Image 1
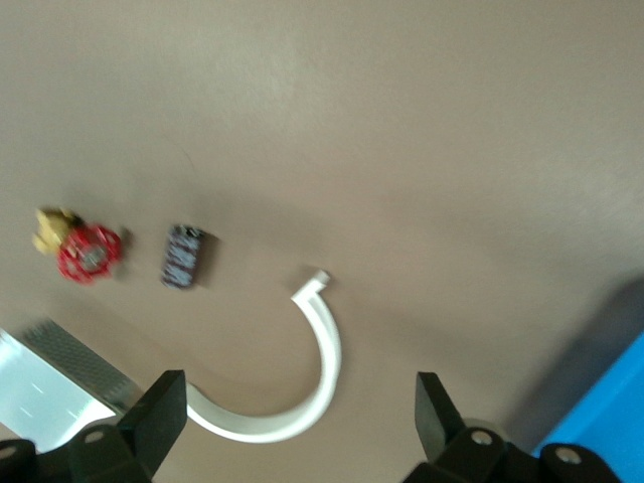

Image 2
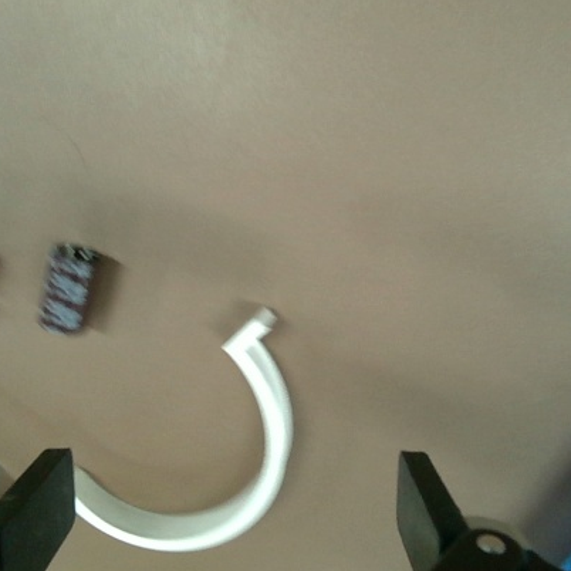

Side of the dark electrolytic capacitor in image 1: left.
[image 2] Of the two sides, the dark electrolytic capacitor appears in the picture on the left.
